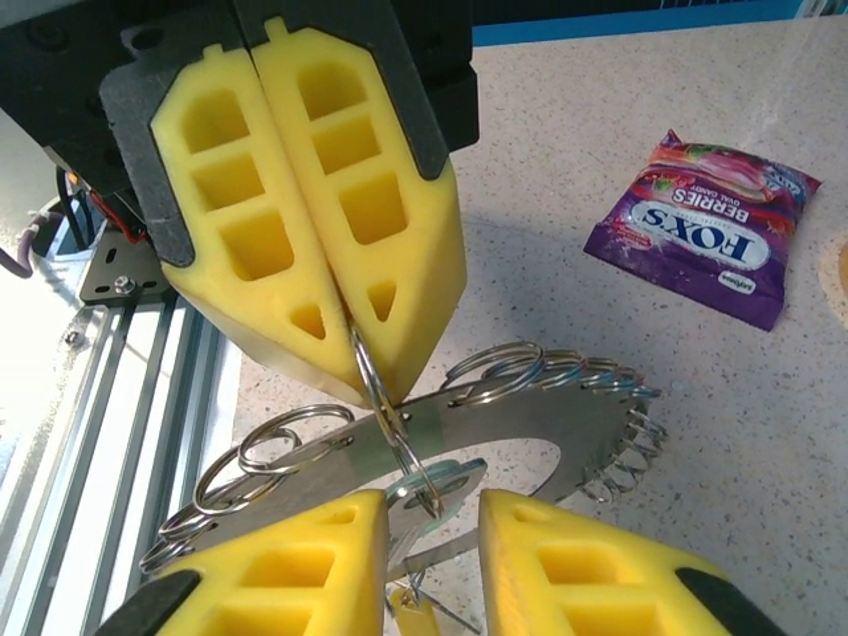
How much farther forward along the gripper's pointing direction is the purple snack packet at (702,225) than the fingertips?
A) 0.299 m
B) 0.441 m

A) 0.299 m

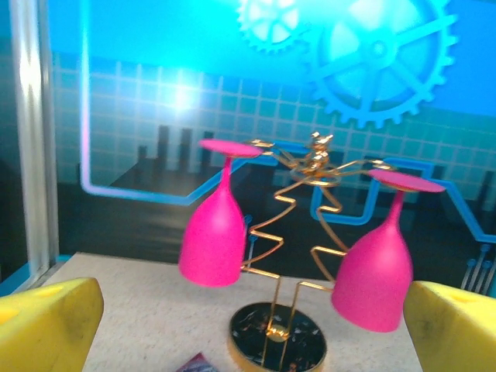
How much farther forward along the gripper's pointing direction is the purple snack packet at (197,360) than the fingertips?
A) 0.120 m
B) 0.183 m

B) 0.183 m

